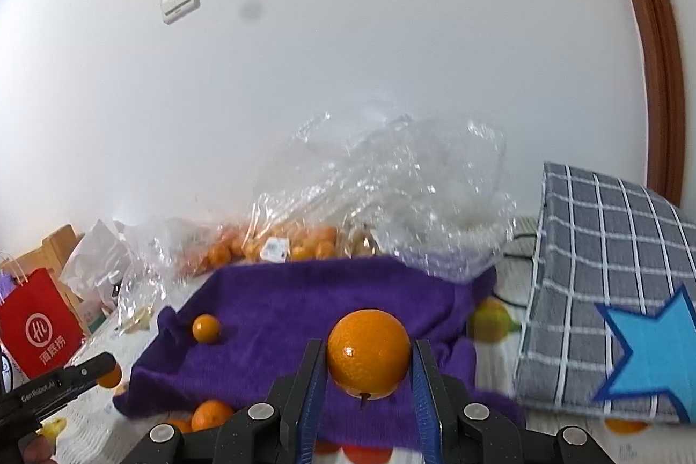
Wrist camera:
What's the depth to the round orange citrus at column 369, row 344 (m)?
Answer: around 0.110m
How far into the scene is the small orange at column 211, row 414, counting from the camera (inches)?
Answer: around 8.7in
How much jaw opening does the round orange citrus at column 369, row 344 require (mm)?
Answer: around 29mm
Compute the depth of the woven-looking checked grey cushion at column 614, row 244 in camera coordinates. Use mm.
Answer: around 285mm
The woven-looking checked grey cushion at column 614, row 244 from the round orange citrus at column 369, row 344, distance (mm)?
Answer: around 321mm
